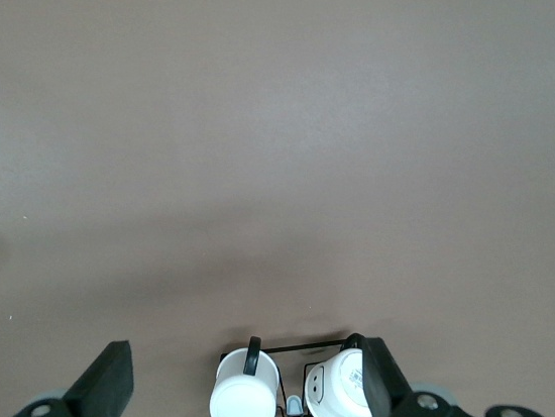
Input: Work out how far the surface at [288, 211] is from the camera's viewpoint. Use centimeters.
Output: Maybe 62.5cm.
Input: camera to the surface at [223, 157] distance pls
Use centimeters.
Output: It's about 61.1cm away.
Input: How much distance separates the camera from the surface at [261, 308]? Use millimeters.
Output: About 649mm.
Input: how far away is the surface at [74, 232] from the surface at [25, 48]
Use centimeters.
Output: Roughly 29.1cm.
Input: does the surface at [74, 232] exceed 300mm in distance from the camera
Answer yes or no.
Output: Yes.
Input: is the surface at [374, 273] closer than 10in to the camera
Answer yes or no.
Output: No.
